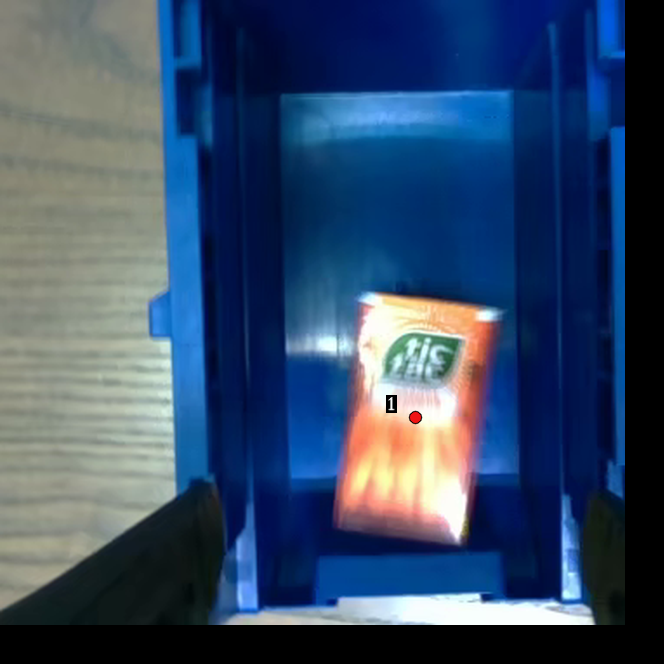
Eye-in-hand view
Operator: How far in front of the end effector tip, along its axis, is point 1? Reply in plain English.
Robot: The fingertips would draw level with point 1 after a forward move of 62 mm.
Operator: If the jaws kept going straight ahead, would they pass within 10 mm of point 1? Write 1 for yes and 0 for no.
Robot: 0
